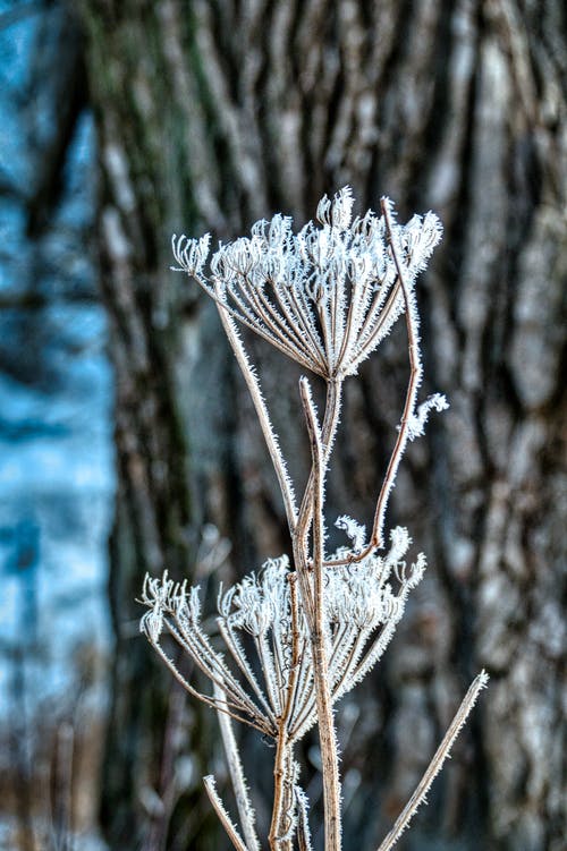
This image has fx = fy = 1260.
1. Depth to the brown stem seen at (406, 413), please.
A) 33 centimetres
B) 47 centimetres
A)
